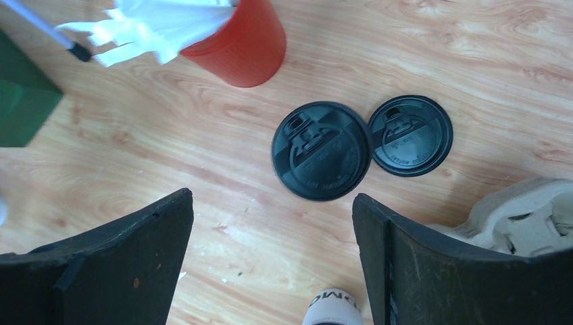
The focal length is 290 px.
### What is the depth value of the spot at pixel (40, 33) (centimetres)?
Roughly 44.4 cm.

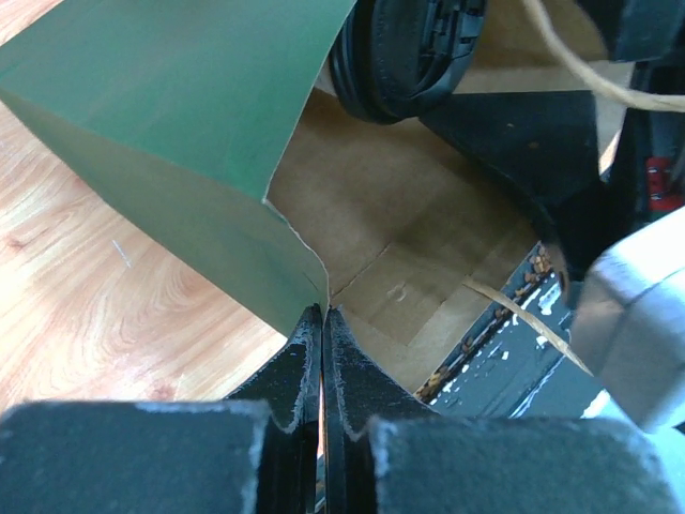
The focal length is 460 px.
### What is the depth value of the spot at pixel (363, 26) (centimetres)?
Roughly 17.6 cm.

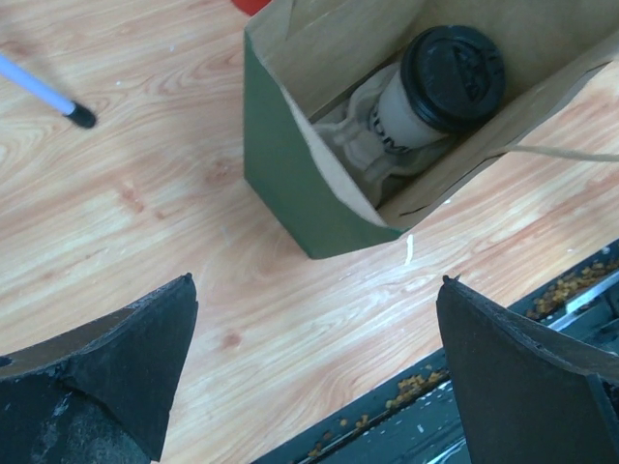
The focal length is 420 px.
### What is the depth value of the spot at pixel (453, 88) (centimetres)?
Roughly 32.4 cm.

